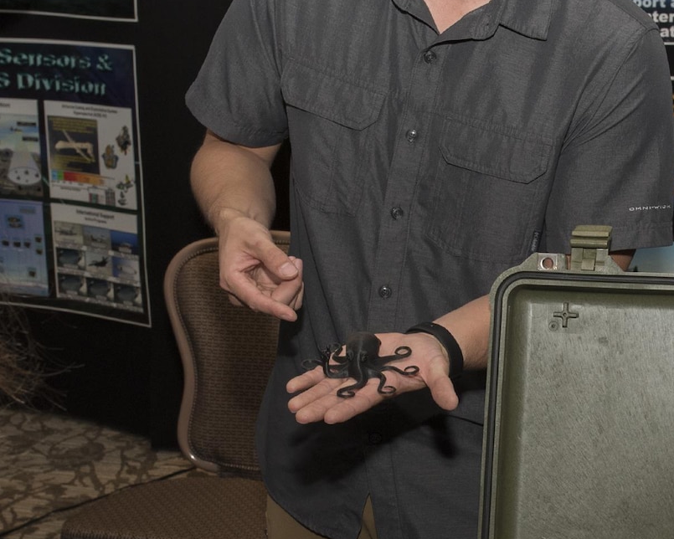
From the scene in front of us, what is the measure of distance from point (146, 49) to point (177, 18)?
13 centimetres

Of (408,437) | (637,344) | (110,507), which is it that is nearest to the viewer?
(637,344)

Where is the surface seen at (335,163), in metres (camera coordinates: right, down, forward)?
(0.00, -0.19, 2.38)

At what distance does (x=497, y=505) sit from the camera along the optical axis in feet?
6.13

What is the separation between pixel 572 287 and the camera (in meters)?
1.83

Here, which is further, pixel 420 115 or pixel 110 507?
pixel 110 507

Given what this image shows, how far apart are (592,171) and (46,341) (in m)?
2.74

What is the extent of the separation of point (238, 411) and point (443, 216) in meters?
1.10

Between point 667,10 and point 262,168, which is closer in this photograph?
point 262,168

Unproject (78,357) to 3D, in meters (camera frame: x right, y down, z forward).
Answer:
(-0.88, 0.30, 4.55)

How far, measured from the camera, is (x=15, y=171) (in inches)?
172

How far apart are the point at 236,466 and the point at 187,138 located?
45.5 inches

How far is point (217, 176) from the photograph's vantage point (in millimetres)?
2489

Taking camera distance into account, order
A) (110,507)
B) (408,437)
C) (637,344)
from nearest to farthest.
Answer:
(637,344)
(408,437)
(110,507)

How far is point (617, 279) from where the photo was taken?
1.81m

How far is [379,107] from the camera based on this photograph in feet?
7.74

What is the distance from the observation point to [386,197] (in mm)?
2337

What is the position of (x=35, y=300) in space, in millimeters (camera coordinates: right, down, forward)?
(-993, 108, 4449)

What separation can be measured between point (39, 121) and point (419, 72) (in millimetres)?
2207

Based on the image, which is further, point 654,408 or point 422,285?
point 422,285

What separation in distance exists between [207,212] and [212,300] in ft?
2.48

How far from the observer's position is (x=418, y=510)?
226cm

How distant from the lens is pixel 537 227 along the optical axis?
2300 mm
